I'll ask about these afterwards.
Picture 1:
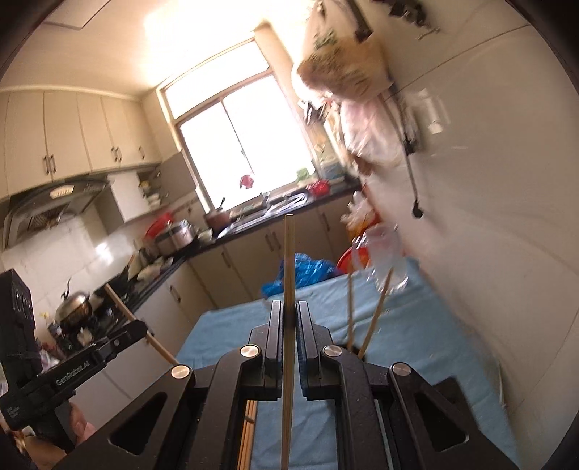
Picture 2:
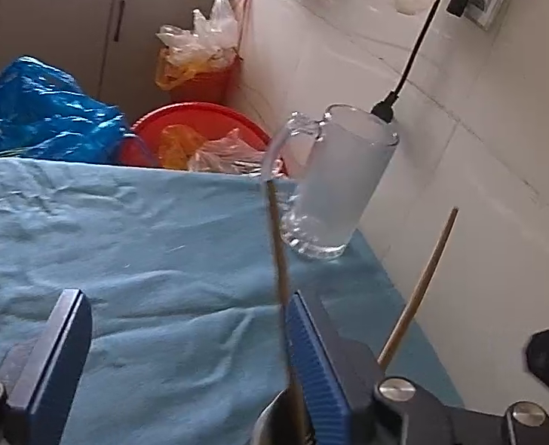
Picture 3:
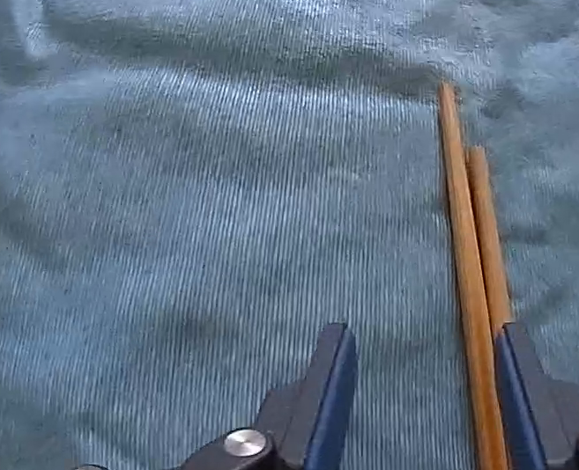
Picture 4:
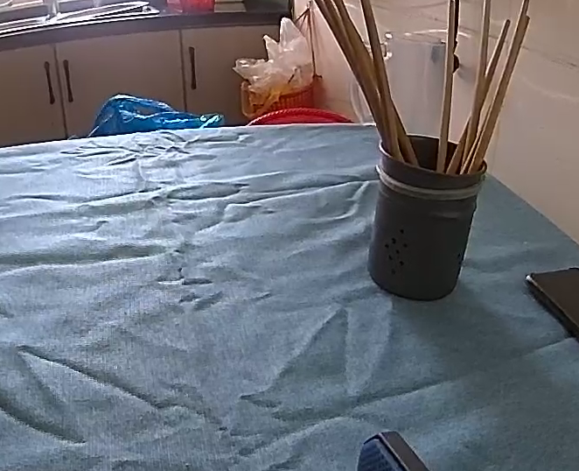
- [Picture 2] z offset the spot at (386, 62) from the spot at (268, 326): 29.5 cm.
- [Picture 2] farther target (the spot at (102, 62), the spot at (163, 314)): The spot at (102, 62).
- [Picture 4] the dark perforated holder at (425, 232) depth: 36.7 cm.
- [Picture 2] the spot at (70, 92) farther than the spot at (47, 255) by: 36.8 cm.
